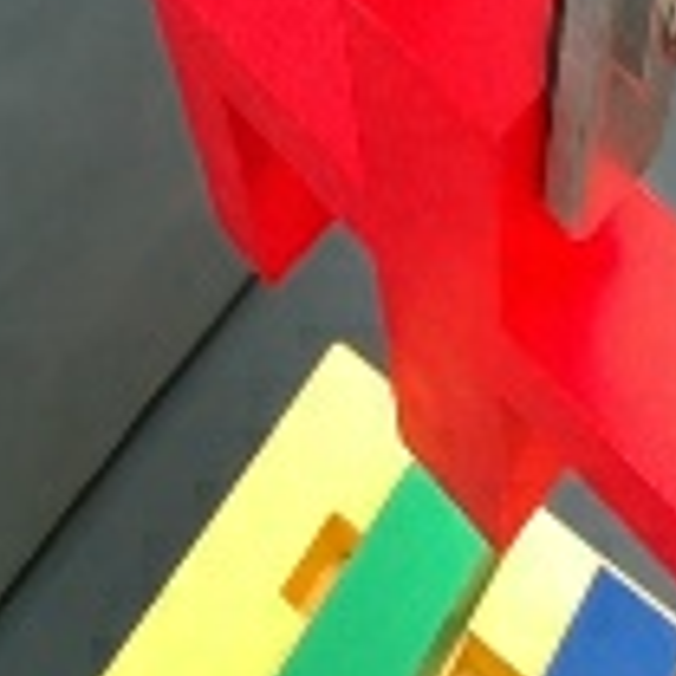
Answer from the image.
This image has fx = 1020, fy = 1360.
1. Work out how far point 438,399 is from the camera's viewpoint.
around 7.8 inches
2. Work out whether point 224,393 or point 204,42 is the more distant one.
point 224,393
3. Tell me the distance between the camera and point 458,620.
around 14.3 inches
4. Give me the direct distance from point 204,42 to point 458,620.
around 8.4 inches
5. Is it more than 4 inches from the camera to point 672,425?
yes
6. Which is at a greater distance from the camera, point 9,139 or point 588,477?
point 9,139
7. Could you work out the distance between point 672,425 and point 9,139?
around 14.2 inches
